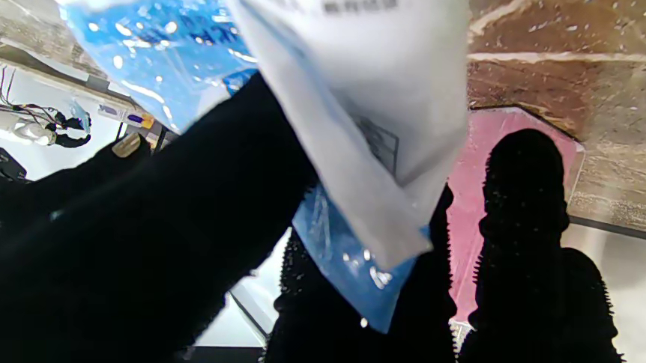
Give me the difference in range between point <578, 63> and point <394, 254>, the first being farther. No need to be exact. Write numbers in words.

five centimetres

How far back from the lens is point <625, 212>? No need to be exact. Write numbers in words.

thirty-six centimetres

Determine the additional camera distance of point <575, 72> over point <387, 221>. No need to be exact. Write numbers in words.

six centimetres

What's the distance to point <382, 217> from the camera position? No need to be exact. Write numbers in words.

eight centimetres

